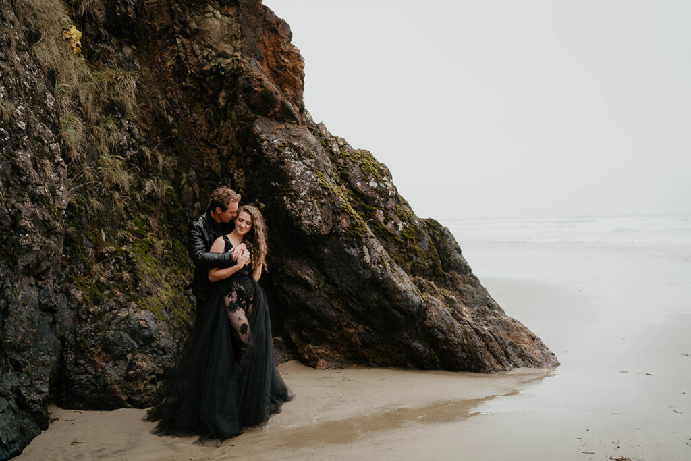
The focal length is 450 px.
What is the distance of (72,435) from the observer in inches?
154

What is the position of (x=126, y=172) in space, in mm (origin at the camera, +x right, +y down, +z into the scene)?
(-2905, -770, 5906)

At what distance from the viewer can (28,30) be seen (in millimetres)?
5133

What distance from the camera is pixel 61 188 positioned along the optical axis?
14.9ft

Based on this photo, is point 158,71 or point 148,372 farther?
point 158,71

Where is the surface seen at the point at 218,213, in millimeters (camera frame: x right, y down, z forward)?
(-1414, -189, 4977)

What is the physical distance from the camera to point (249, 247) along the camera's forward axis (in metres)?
4.86

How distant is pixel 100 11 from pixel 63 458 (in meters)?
5.95

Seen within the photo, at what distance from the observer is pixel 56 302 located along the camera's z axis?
4391mm

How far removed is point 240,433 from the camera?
4113 millimetres

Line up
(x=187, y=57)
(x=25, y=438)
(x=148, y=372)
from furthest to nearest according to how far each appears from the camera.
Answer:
(x=187, y=57) > (x=148, y=372) > (x=25, y=438)

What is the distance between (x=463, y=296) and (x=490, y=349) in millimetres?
1062

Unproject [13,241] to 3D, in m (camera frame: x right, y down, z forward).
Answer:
(-2.87, 0.10, 3.85)

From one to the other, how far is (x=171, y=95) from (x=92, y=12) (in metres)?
1.55

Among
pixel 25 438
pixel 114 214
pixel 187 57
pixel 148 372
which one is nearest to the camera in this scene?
pixel 25 438

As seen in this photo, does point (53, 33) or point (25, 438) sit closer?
point (25, 438)

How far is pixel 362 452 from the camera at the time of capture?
3.70 m

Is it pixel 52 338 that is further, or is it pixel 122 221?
pixel 122 221

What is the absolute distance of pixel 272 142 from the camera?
5.97 m

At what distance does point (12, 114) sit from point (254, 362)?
3241 mm

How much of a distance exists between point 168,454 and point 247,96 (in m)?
4.52

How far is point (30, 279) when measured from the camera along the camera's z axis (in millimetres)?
4047

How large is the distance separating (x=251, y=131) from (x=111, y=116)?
1.92 meters
